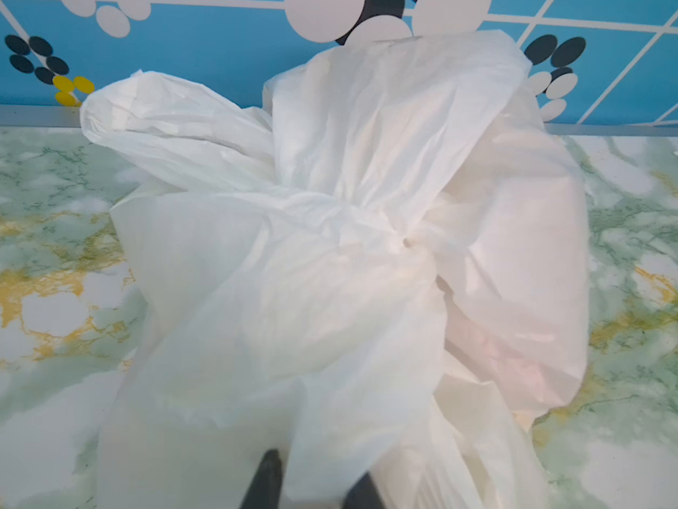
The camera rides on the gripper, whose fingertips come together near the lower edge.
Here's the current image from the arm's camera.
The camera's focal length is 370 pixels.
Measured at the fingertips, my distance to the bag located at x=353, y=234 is 0.060 m.
